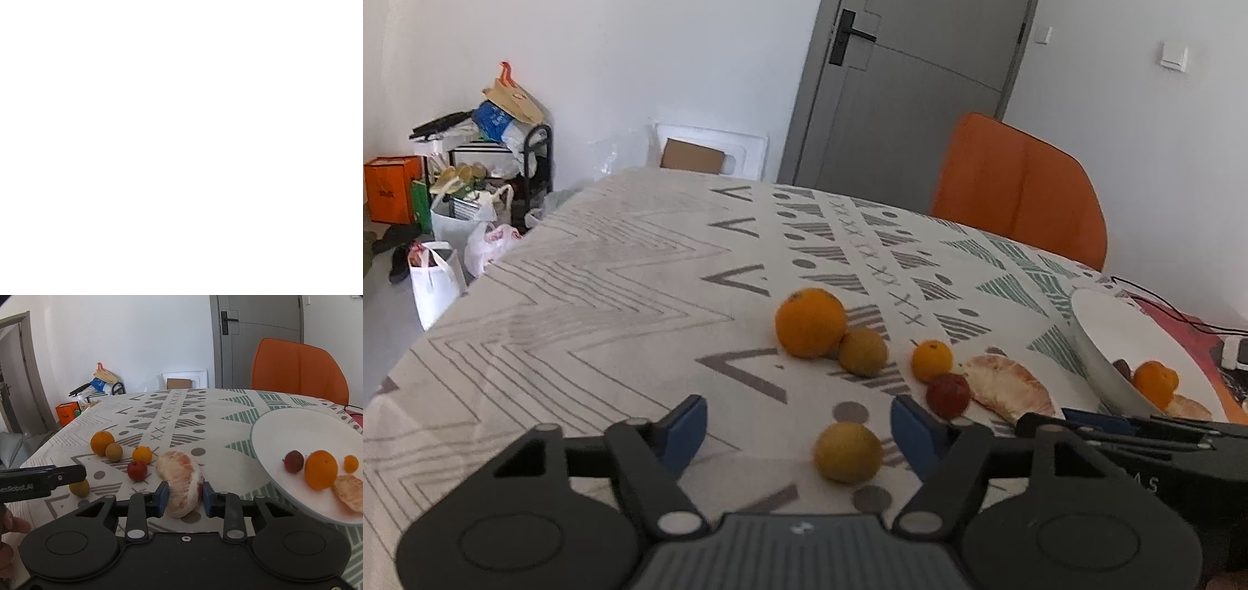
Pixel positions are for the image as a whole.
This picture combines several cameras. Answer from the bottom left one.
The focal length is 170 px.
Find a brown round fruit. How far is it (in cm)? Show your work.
Pixel: (114, 452)
Edges: (114, 442), (114, 462)
Size in pixels = 462 - 442 = 20 px
True size: about 2.6 cm
Depth = focal length * true size / size in pixels = 170 * 2.6 / 20 = 22.1 cm
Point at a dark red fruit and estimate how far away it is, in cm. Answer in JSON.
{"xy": [293, 462], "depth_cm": 15.9}
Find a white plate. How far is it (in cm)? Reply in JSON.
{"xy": [283, 429], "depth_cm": 21.2}
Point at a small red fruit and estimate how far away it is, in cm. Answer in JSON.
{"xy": [137, 471], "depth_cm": 18.4}
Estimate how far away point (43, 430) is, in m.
2.05
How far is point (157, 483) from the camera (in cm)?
18.7
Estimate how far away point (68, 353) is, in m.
1.53
